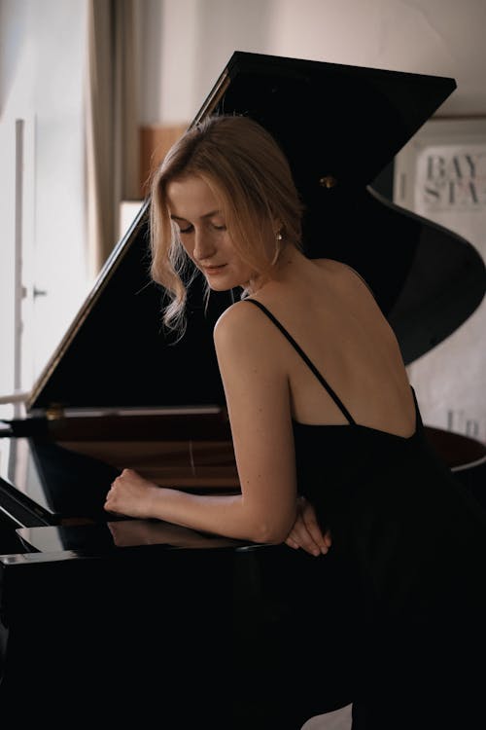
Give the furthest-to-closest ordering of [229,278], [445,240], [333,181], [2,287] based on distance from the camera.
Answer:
[2,287] > [445,240] > [333,181] > [229,278]

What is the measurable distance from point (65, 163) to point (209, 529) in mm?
4912

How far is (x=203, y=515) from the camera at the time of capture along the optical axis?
1526 millimetres

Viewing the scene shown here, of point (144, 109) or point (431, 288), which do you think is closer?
point (431, 288)

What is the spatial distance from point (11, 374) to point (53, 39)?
2.23 m

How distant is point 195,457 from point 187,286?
0.57m

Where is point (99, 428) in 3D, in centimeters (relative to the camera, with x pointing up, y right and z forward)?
(-20, -46, 296)

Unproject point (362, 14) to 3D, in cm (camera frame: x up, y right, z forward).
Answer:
(225, 77, 592)

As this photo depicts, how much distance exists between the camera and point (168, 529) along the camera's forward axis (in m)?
1.61

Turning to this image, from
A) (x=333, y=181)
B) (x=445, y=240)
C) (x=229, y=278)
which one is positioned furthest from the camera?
(x=445, y=240)

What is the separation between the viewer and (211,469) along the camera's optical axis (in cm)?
238

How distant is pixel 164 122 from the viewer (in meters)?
6.30

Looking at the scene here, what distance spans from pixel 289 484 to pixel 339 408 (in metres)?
0.14

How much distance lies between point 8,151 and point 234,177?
4.18 metres

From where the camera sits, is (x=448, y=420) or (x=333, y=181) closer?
(x=333, y=181)

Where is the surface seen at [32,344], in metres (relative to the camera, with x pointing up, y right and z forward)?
(0.12, -1.25, 5.48)

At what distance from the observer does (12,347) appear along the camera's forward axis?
5469 mm

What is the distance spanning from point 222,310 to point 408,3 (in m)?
4.12

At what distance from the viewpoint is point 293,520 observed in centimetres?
145

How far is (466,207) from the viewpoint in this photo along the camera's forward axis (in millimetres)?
5844

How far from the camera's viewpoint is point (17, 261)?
5.28 meters

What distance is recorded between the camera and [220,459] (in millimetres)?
2523
